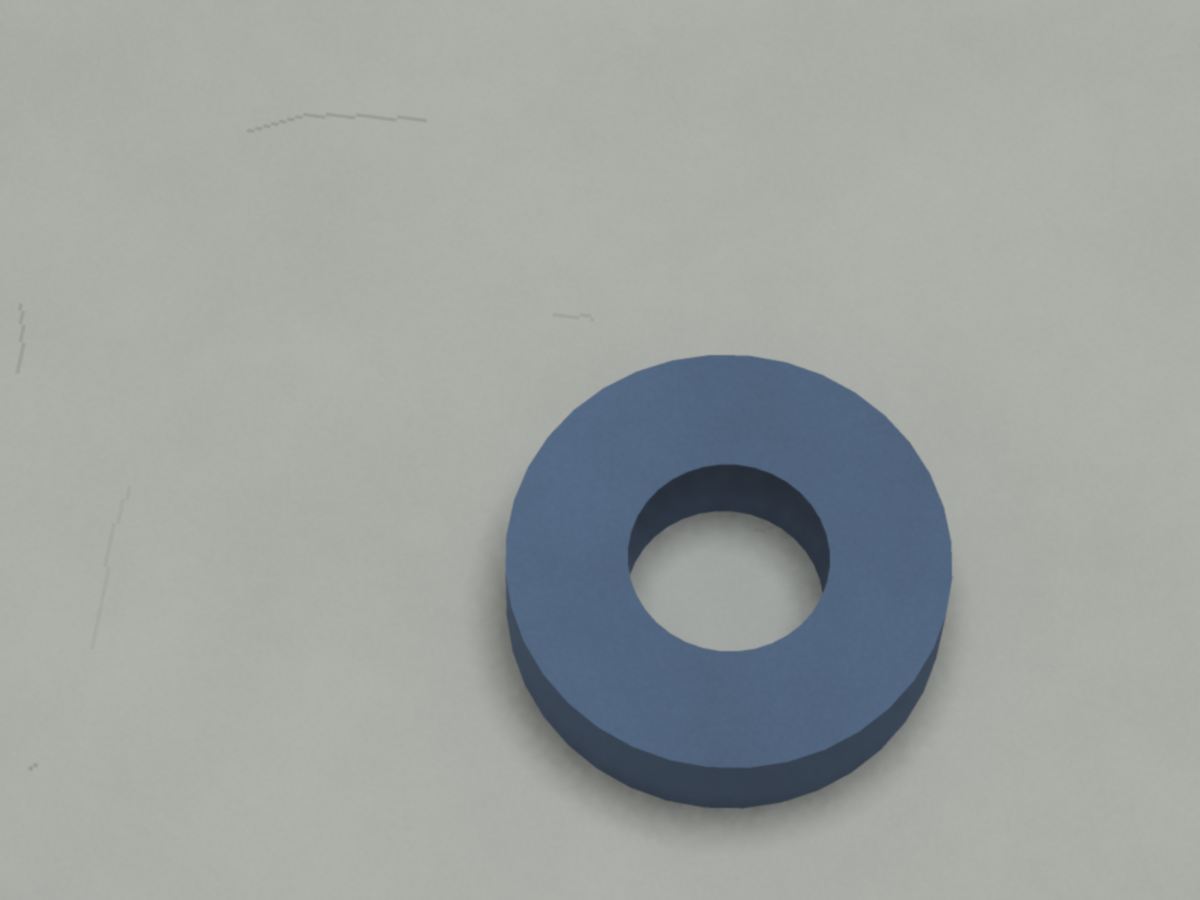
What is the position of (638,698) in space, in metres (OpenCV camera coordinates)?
(0.006, 0.039, 0.662)

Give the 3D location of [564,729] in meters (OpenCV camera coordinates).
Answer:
(-0.006, 0.044, 0.674)

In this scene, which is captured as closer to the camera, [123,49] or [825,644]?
[825,644]

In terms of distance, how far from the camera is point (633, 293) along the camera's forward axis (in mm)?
712

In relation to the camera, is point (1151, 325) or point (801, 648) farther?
point (1151, 325)

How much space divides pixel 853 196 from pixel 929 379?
36 millimetres

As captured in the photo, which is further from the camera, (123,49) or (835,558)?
(123,49)

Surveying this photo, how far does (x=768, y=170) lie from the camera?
28.40 inches

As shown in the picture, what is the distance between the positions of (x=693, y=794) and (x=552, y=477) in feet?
0.181

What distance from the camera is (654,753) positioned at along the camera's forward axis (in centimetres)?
65.8

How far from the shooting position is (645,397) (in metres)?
0.683

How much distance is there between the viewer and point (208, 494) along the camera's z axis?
696 millimetres

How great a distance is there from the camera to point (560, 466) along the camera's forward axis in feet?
2.224

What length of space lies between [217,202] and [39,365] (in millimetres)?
42

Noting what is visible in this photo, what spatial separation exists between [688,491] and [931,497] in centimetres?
3.9

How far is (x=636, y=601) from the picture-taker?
2.193ft

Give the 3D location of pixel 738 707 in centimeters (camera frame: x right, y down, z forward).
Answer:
(2.2, 4.0, 66.1)

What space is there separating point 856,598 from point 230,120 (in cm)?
14.1

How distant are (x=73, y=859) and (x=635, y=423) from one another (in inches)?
4.44

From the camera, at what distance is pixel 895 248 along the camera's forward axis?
715mm

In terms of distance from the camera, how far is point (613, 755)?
0.667 meters
